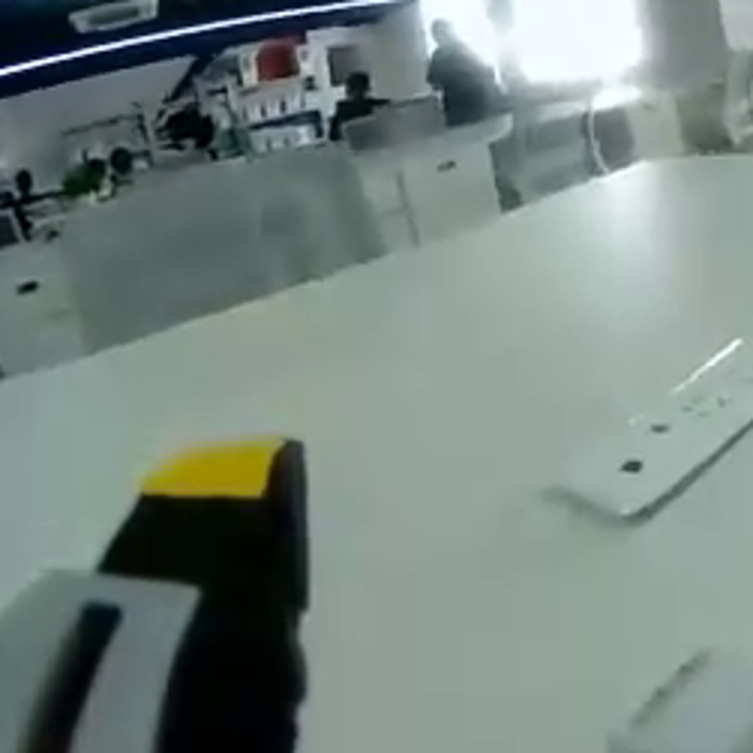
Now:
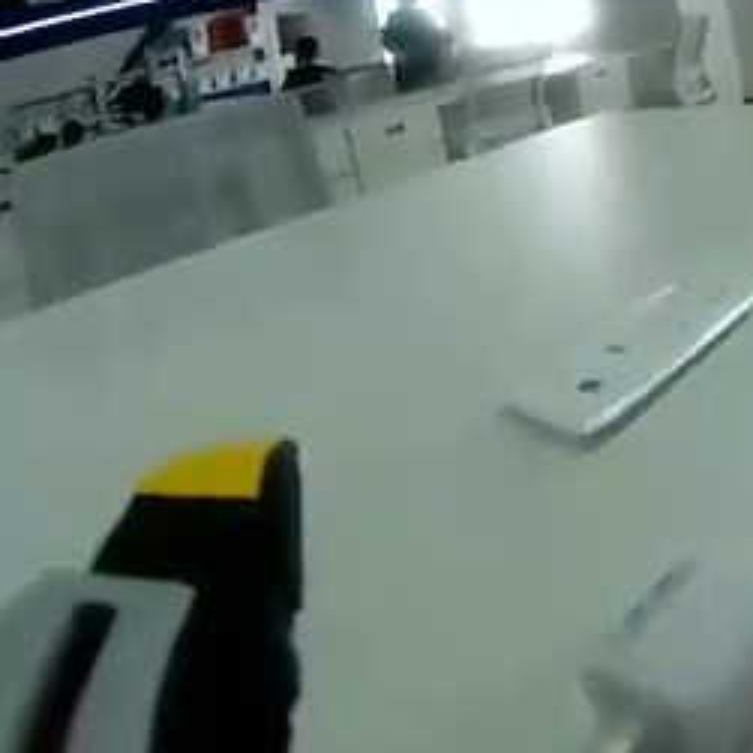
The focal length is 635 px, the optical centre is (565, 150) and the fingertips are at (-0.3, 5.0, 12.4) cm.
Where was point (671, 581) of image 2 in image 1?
[691, 669]
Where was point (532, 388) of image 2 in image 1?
[575, 468]
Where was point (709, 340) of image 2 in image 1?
[749, 420]
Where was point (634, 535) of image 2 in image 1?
[663, 620]
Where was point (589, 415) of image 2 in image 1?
[630, 497]
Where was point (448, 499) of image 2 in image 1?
[494, 576]
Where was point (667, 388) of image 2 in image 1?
[706, 469]
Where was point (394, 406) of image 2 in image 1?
[443, 479]
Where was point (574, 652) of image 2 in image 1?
[600, 726]
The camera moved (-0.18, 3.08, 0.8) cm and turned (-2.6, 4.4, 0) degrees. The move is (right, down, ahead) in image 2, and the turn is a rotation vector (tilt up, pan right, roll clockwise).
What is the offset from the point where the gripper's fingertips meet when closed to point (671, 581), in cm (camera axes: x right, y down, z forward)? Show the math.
Same point in image 1: (691, 669)
Lens distortion: too large to triangulate
Depth by eye ≈ 12.4 cm
Right of the camera ≈ 2.5 cm
Down from the camera ≈ 10.3 cm
From the fingertips = (right, down, depth) - fingertips = (2.5, 10.3, 12.4) - (-0.3, 5.0, 12.4) = (2.8, 5.3, 0.0) cm
Between the fingers? no
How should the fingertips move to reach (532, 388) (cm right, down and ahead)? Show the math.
Same point in image 1: (575, 468)
Lens distortion: too large to triangulate
Depth by eye ≈ 27.7 cm
Right of the camera ≈ -1.5 cm
Down from the camera ≈ 10.9 cm
From the fingertips = (right, down, depth) - fingertips = (-1.5, 10.9, 27.7) - (-0.3, 5.0, 12.4) = (-1.2, 5.9, 15.3) cm
Between the fingers? no
